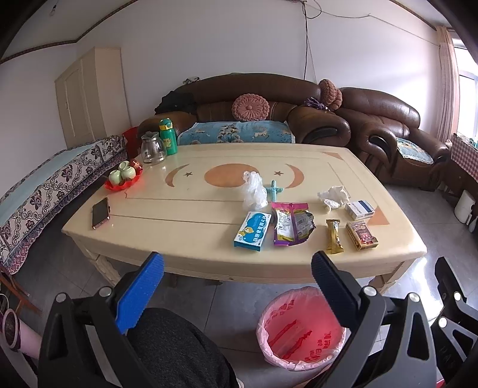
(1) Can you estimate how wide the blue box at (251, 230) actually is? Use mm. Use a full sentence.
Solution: The blue box at (251, 230) measures 63 millimeters across.
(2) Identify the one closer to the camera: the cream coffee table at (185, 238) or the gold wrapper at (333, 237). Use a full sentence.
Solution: In this photo, of the cream coffee table at (185, 238) and the gold wrapper at (333, 237), the one closer to the camera is the gold wrapper.
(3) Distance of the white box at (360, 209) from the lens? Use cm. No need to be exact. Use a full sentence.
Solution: The white box at (360, 209) appears at a camera distance of 46 centimeters.
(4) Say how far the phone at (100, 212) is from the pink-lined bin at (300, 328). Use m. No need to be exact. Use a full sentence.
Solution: A straight line from the phone at (100, 212) to the pink-lined bin at (300, 328) would be 0.89 meters long.
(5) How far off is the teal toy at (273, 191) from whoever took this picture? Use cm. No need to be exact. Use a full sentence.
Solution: The teal toy at (273, 191) appears at a camera distance of 58 centimeters.
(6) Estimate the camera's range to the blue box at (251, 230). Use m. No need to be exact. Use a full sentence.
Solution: Looking through the camera, the blue box at (251, 230) is about 0.43 meters away.
